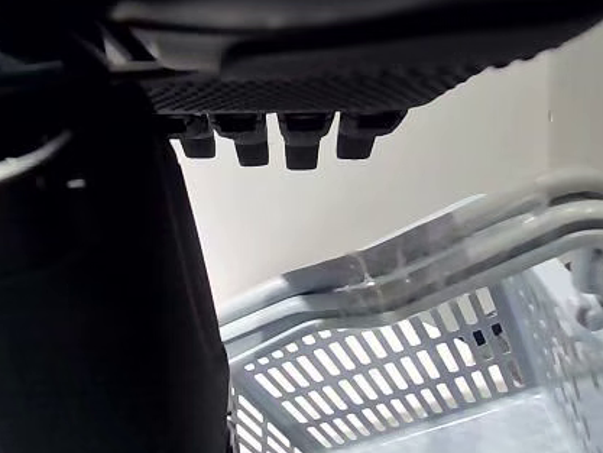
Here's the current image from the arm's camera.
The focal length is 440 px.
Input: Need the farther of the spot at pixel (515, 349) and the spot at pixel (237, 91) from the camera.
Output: The spot at pixel (515, 349).
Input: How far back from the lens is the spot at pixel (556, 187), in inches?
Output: 6.2 inches.
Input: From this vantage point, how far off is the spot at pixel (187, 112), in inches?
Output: 2.7 inches.
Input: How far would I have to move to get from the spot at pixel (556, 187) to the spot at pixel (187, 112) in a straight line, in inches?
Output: 5.4 inches.
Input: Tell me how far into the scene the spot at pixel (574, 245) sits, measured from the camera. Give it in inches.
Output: 6.3 inches.
